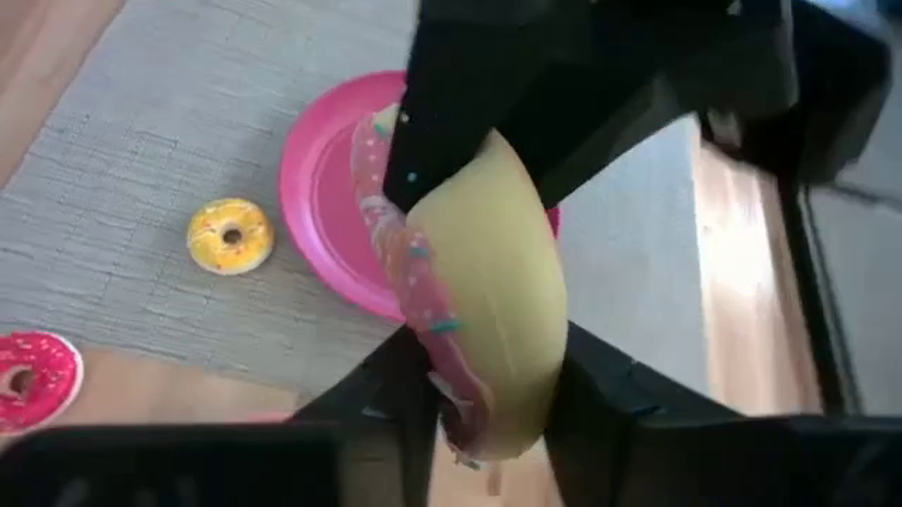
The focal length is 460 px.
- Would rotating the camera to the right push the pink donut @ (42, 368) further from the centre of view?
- Yes
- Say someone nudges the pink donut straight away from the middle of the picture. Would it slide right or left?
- Left
